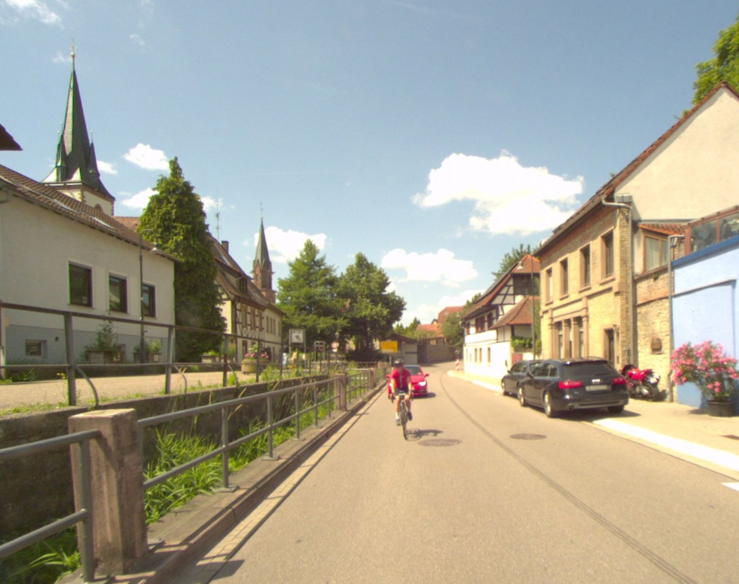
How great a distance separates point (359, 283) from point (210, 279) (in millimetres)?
32243

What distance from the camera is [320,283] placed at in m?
58.5

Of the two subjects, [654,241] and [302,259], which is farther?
[302,259]

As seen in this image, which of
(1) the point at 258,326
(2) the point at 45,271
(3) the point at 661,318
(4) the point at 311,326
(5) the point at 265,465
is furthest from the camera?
(4) the point at 311,326

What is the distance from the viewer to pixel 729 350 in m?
9.86

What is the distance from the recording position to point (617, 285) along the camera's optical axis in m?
15.4

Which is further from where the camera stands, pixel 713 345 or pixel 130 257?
pixel 130 257

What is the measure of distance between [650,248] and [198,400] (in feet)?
47.3

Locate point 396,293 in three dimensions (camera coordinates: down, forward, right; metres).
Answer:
(0.39, 64.96, 4.13)

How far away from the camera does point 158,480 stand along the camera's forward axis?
17.3ft

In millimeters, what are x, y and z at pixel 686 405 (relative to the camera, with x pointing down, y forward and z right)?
(3012, 11638, 8644)

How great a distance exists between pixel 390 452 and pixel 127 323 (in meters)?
20.7

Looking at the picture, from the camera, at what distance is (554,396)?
10.5 metres

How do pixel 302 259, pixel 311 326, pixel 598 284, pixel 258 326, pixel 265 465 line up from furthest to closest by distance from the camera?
pixel 302 259 → pixel 311 326 → pixel 258 326 → pixel 598 284 → pixel 265 465

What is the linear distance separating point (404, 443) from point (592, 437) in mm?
3763

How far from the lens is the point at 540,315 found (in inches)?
969

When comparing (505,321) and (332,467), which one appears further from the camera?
(505,321)

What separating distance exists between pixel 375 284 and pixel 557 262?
131 ft

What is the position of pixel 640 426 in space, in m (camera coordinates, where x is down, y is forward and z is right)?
(2.87, 9.36, 5.90)

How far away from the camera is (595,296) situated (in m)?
17.3

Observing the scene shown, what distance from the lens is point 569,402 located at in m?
10.2

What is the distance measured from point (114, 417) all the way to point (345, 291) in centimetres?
5394

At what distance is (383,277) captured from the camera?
201 ft
